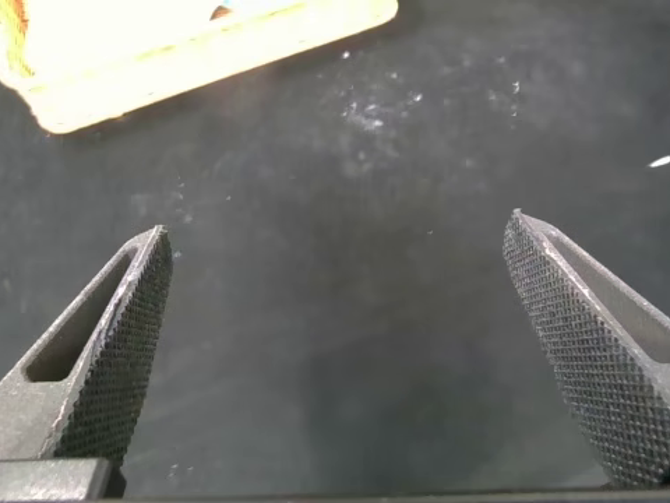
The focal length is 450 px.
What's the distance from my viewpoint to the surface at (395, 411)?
Estimated at 35.1 centimeters.
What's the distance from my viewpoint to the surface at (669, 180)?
Estimated at 43.8 centimeters.
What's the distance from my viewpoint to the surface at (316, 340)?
Estimated at 36.7 centimeters.
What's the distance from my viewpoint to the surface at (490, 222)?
Estimated at 41.4 centimeters.
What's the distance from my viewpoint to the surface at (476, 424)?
Estimated at 35.2 centimeters.
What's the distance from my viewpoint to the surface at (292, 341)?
Estimated at 36.6 centimeters.
